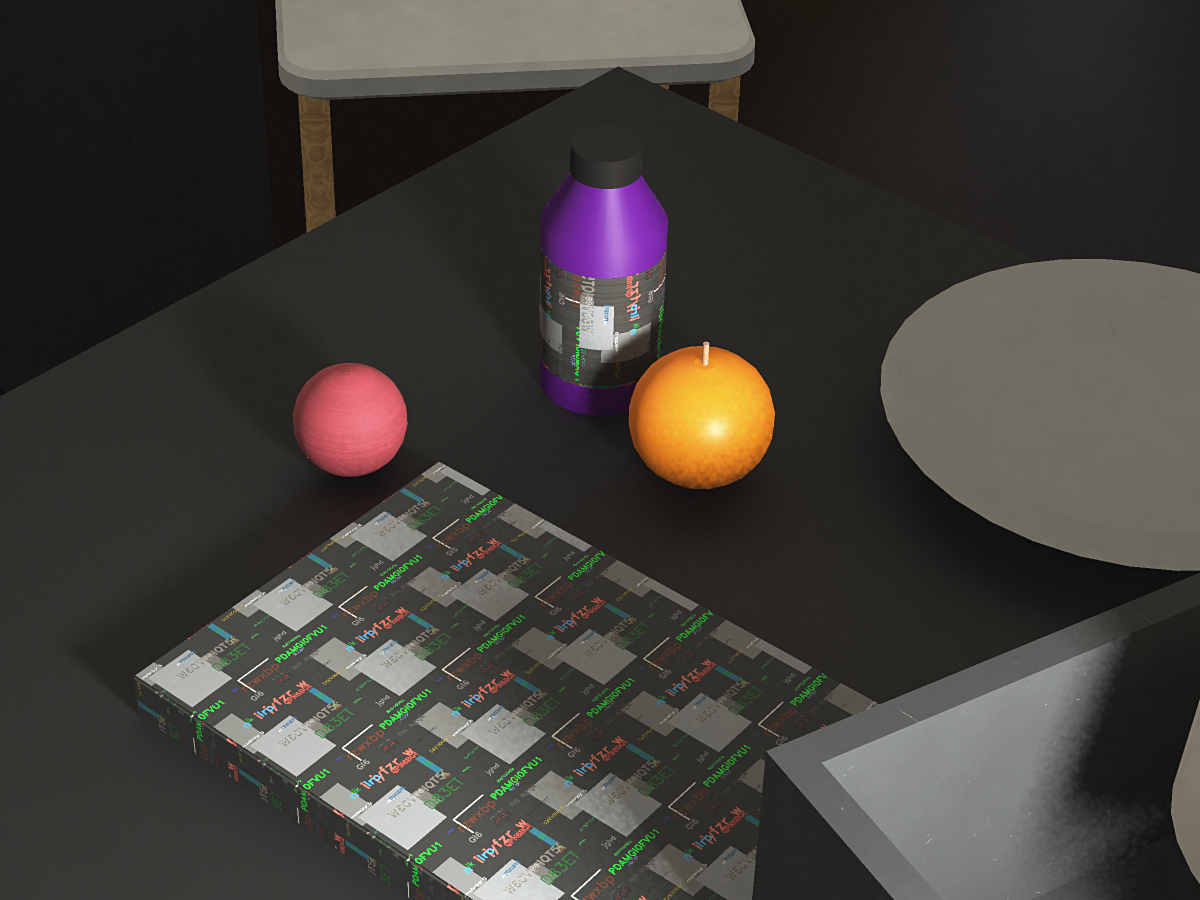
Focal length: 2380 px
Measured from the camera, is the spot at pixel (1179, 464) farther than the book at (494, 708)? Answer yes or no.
yes
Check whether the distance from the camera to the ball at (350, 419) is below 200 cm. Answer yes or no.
yes
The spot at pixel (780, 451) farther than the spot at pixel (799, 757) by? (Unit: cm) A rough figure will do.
approximately 31 cm
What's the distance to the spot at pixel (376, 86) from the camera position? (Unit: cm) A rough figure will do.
approximately 215 cm
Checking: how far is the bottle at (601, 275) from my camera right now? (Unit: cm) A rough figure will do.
approximately 100 cm
